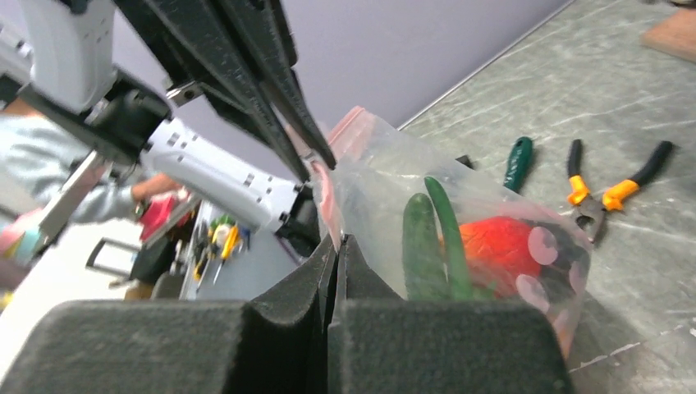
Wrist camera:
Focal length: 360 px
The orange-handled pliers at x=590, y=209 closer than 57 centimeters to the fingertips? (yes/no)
yes
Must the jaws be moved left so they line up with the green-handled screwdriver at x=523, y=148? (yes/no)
no
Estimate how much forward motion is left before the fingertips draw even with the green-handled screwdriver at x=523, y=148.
26.4 centimeters
